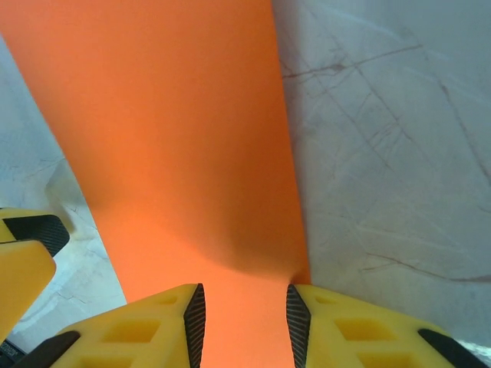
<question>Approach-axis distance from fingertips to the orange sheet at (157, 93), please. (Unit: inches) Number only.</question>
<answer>0.8</answer>
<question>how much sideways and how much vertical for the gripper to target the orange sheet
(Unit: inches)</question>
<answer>left 1.0, up 2.3</answer>
